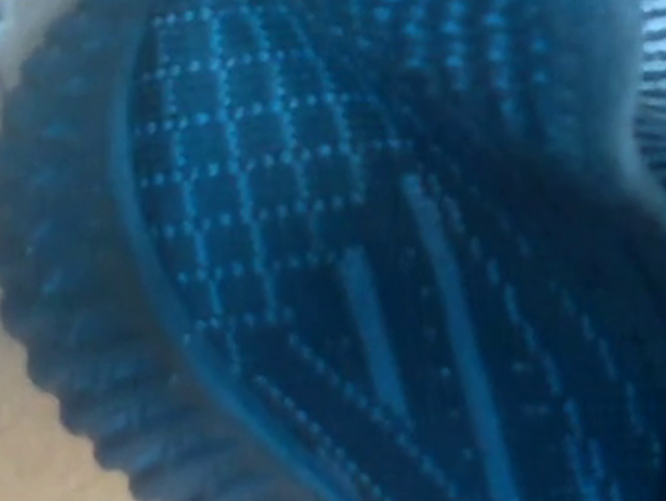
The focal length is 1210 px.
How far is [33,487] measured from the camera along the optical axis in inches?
8.35

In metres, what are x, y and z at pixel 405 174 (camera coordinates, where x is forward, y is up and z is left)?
(0.143, 0.009, -0.009)

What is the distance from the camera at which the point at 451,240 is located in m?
0.141

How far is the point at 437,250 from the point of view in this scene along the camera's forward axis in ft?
0.462

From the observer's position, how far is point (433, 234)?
5.57 inches

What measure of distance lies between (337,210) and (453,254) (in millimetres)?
15

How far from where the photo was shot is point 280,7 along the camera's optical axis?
0.148 meters

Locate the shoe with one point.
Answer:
[343, 254]

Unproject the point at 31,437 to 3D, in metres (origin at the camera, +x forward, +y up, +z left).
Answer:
(0.214, -0.033, 0.054)

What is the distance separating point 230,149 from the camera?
0.140 metres

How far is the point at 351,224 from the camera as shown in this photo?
0.463 feet

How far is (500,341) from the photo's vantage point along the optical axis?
137 millimetres
